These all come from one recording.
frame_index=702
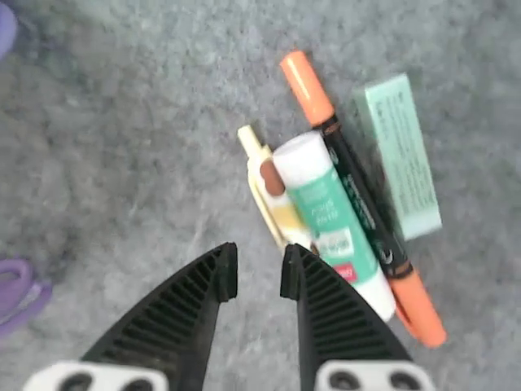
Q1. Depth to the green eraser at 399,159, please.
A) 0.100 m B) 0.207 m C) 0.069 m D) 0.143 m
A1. D)

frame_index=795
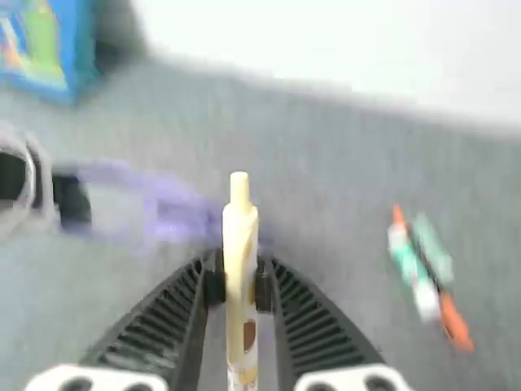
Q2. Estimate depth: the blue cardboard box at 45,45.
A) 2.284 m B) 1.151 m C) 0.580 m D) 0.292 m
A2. C)

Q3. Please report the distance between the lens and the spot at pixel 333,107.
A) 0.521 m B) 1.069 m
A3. A)

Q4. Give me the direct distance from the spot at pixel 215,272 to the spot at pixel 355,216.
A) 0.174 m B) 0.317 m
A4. B)

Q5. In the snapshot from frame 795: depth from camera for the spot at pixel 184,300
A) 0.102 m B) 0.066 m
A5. A)

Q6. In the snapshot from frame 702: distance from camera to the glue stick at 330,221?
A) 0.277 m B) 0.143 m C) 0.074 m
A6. B)

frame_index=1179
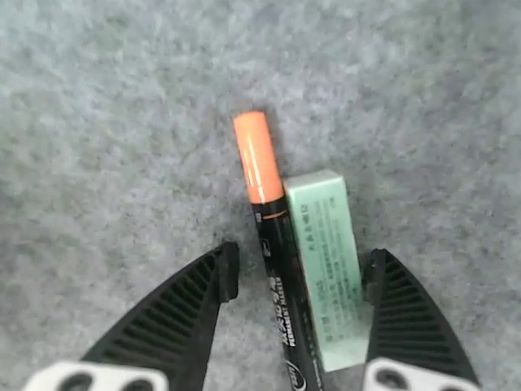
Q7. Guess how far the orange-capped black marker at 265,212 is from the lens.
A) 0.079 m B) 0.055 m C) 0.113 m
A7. C)

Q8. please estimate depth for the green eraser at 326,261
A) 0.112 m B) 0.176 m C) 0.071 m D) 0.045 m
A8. A)

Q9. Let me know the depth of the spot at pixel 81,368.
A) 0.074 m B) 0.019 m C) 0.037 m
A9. A)

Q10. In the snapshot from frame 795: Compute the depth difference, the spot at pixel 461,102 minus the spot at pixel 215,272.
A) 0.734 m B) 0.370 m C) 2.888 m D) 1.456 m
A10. B)

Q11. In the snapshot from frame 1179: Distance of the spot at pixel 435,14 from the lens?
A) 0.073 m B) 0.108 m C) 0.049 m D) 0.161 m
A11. B)

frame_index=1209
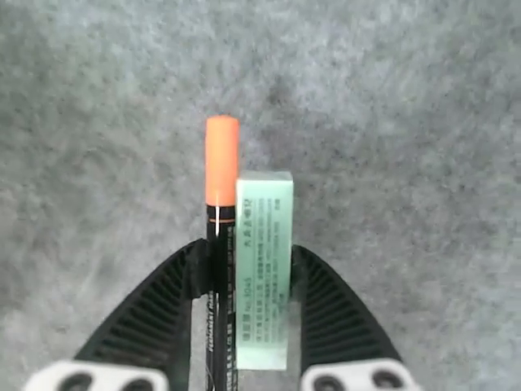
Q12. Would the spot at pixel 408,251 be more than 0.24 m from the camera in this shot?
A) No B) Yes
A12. A)

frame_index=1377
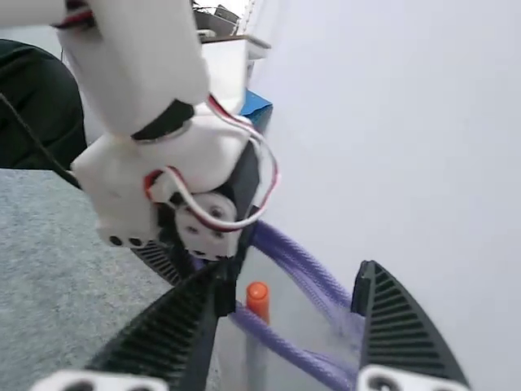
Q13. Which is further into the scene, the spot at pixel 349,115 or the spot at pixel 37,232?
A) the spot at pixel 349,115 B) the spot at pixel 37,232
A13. A)

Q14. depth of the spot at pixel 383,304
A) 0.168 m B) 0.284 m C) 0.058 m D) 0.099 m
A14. D)

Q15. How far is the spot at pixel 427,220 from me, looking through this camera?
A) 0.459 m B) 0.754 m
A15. A)

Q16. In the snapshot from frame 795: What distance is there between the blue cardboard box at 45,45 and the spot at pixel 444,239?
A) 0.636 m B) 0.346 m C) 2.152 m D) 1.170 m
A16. A)

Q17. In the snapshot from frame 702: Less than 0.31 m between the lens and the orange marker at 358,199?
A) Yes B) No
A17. A)

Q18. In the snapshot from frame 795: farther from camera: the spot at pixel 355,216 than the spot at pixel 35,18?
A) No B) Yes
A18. A)

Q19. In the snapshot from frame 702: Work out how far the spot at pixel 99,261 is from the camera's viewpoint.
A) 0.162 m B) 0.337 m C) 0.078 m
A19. A)

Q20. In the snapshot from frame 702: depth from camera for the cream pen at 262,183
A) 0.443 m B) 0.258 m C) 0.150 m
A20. C)

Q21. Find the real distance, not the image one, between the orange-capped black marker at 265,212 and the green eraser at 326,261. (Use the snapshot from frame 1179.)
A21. 0.024 m

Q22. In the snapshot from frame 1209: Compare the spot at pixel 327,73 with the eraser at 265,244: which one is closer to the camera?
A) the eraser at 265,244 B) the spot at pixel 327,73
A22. A)

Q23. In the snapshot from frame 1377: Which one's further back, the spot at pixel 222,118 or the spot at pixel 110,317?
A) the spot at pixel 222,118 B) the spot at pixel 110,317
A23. B)

